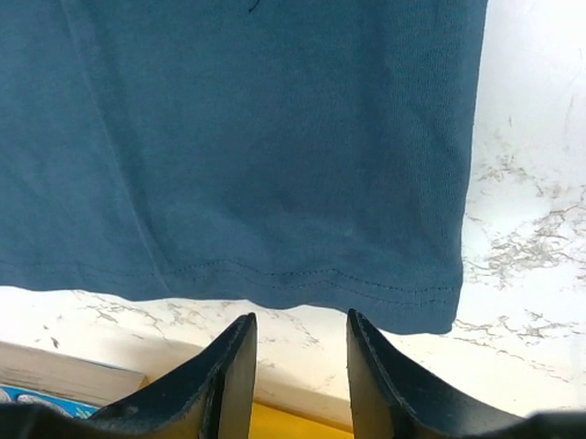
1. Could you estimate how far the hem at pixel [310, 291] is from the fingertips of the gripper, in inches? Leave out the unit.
2.1
